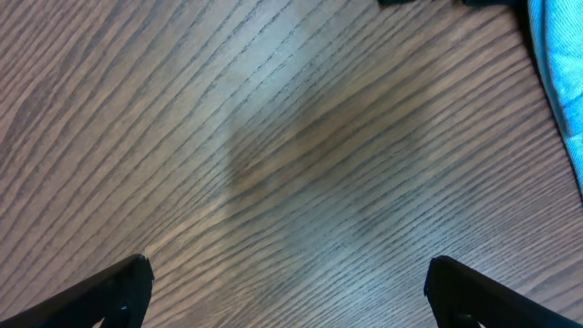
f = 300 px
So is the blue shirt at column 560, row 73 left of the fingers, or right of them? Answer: right
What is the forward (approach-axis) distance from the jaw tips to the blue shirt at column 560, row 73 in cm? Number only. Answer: 7.5
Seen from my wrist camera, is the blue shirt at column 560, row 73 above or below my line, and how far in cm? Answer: up: 5.2
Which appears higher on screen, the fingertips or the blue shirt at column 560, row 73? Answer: the blue shirt at column 560, row 73
